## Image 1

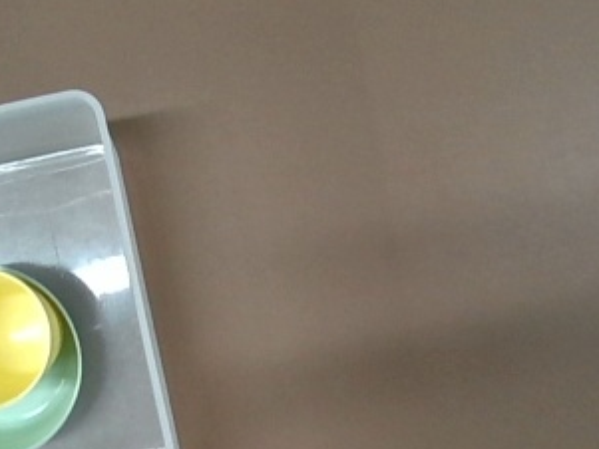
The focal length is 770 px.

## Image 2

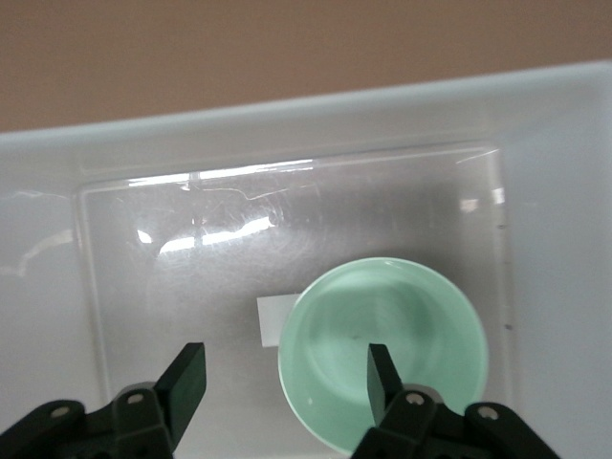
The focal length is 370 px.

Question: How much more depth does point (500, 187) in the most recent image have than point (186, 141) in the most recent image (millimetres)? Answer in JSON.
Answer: {"answer_mm": 62}

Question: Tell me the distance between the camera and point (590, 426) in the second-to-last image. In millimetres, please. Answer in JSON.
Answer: {"answer_mm": 513}

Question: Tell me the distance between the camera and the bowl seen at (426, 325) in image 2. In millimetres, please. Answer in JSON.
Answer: {"answer_mm": 250}

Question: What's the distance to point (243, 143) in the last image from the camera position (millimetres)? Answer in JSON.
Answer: {"answer_mm": 208}

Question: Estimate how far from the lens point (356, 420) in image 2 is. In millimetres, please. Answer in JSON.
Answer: {"answer_mm": 240}

